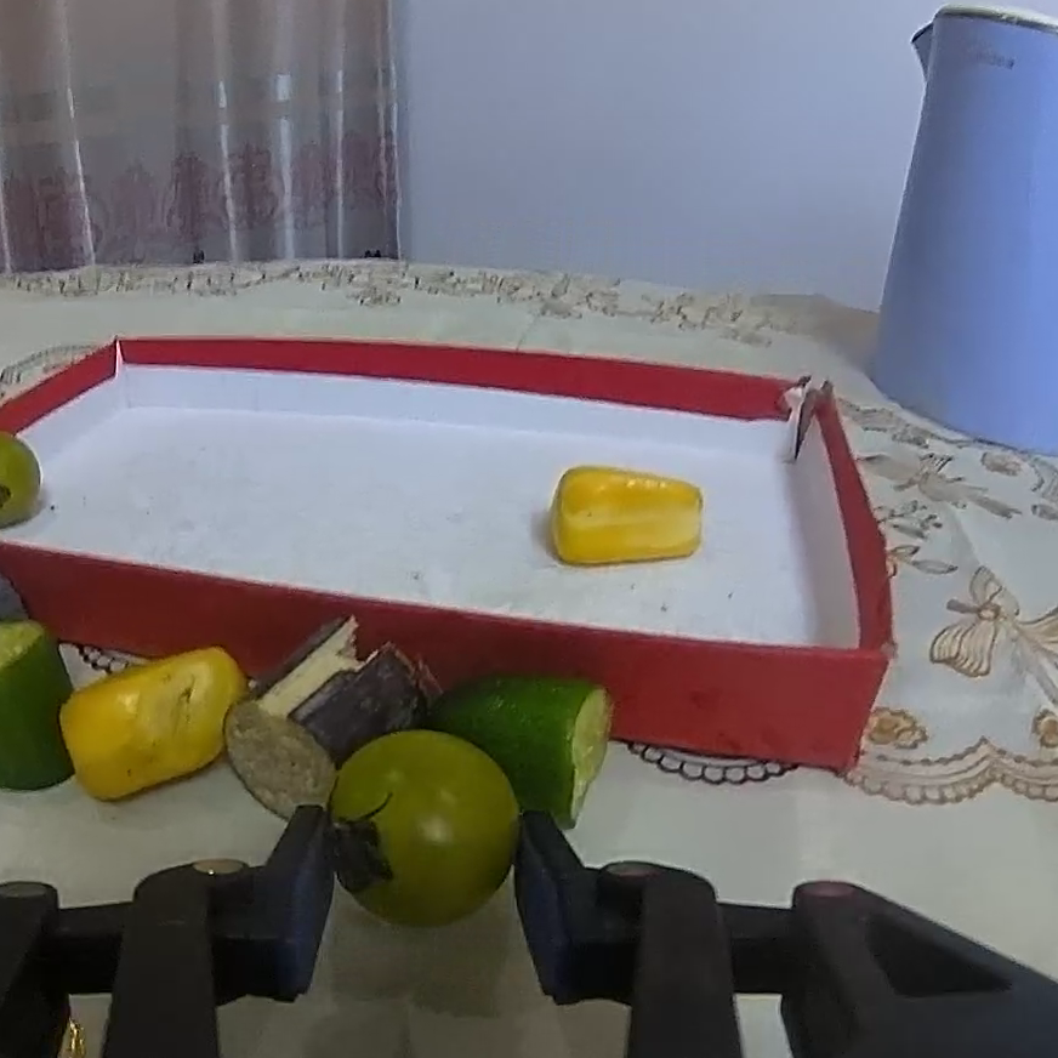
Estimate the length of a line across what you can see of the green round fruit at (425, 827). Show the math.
Actual size ≈ 3.0 cm
Endpoints: (413, 731), (438, 924)
Size in pixels = √((438 − 413)² + (924 − 731)²) = 195 px
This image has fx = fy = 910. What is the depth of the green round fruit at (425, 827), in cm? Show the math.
Depth = focal length × actual size / size in pixels = 910 × 3.0 / 195 = 14.0 cm
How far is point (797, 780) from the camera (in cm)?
20.4
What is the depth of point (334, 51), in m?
1.207
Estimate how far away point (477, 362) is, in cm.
37.0
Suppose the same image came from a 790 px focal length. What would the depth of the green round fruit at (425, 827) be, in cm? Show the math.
Depth = focal length × actual size / size in pixels = 790 × 3.0 / 195 = 12.2 cm
